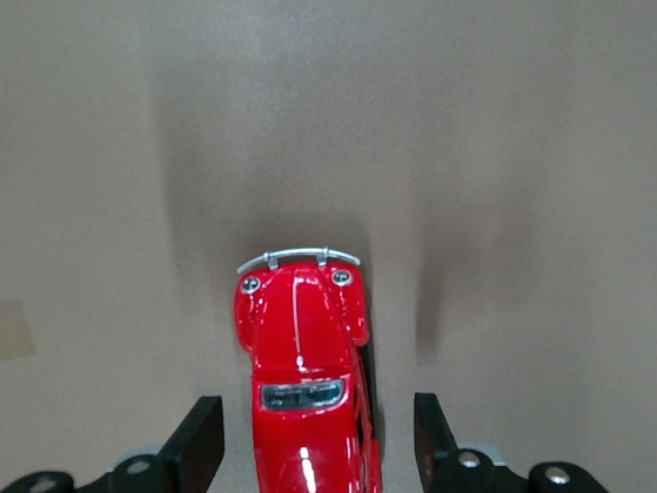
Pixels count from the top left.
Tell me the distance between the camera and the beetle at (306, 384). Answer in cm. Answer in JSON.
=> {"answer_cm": 14.4}
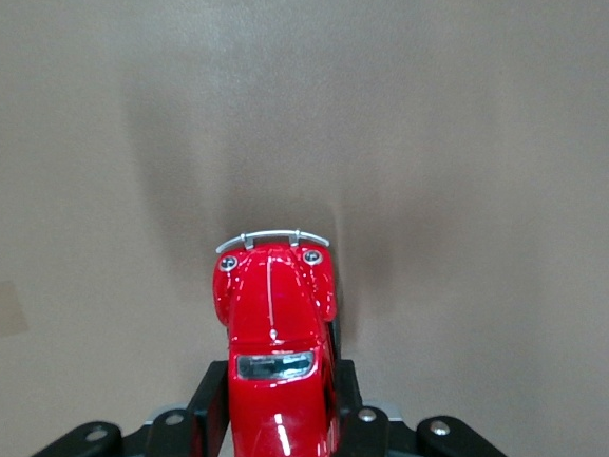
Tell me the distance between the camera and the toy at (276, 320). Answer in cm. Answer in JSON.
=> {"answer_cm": 13.4}
